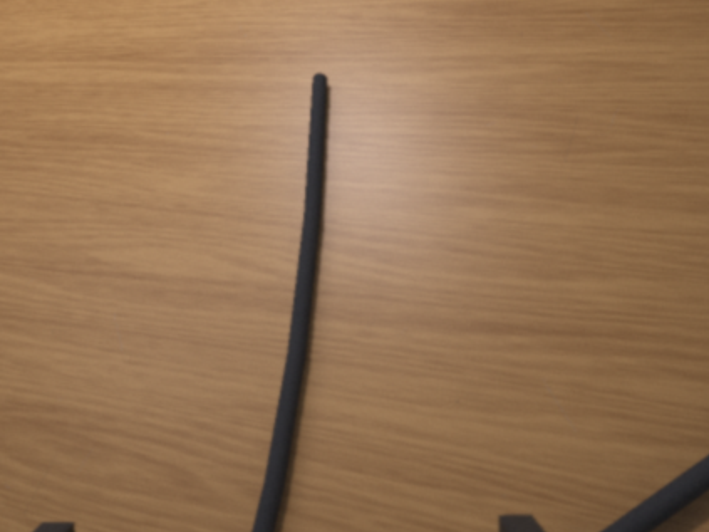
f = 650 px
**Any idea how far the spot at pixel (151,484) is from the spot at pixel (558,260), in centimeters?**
15.8 centimeters

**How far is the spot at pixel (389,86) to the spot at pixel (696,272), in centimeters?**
14.1 centimeters

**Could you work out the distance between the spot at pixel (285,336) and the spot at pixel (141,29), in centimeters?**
20.8 centimeters

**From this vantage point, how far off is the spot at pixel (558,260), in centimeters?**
22.7 centimeters

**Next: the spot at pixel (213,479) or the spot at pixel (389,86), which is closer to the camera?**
the spot at pixel (213,479)

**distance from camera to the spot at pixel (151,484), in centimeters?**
21.8 centimeters

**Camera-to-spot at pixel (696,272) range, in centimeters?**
21.5 centimeters

